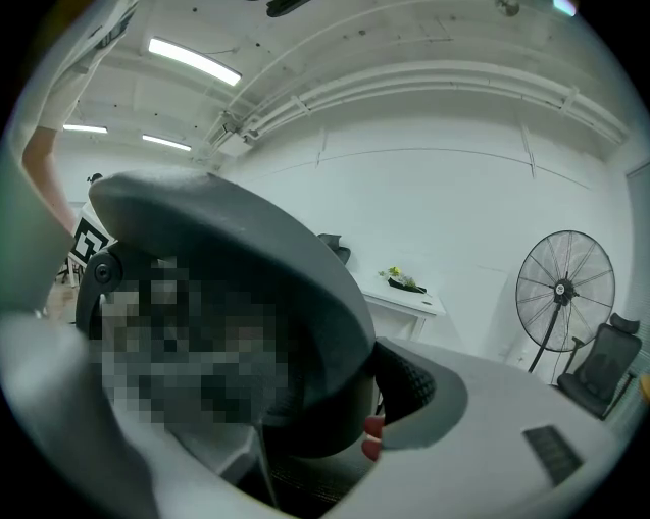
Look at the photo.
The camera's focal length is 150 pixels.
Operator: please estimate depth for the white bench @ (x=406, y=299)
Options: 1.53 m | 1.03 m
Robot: 1.03 m
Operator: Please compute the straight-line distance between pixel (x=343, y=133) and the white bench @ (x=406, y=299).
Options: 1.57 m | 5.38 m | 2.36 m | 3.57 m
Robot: 2.36 m
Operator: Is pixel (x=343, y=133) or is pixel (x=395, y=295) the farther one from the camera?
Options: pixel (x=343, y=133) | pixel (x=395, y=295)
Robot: pixel (x=343, y=133)
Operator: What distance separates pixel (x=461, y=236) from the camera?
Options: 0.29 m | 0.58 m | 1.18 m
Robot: 1.18 m
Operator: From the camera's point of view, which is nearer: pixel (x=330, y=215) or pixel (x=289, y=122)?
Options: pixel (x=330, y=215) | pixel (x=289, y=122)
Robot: pixel (x=330, y=215)
